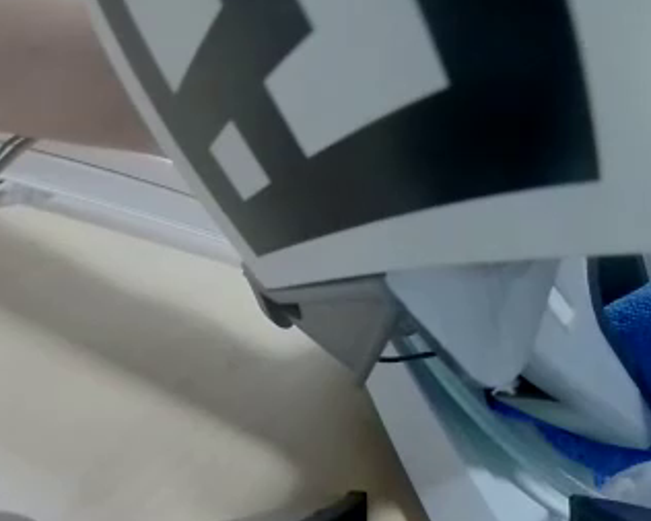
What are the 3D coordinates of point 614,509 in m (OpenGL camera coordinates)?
(0.052, -0.047, -0.028)

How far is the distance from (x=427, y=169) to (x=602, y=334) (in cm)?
7.9

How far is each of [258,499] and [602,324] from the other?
13.8 cm

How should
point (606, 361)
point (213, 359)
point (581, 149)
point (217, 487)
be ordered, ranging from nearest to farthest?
point (581, 149), point (606, 361), point (217, 487), point (213, 359)

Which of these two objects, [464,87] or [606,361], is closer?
[464,87]

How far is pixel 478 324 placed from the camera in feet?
0.182

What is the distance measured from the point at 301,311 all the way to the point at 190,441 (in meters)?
0.078

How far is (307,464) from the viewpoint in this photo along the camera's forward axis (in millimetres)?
119

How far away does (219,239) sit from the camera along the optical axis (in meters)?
0.254

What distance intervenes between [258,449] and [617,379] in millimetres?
143

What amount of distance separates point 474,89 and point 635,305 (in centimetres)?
10.3

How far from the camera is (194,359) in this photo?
0.160 meters

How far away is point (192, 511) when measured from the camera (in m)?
0.092

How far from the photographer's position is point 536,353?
0.201 feet

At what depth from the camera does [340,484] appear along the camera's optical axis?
0.365 ft

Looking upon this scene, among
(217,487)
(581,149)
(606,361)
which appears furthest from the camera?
(217,487)

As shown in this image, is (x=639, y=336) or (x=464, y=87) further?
(x=639, y=336)

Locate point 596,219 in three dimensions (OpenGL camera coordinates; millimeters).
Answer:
(34, 8, -31)

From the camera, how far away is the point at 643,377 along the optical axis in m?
0.066

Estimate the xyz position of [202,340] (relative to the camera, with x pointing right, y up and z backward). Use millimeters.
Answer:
(-68, -40, -173)

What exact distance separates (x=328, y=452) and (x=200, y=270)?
0.510ft

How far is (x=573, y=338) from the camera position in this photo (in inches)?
2.52

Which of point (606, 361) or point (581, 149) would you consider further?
point (606, 361)
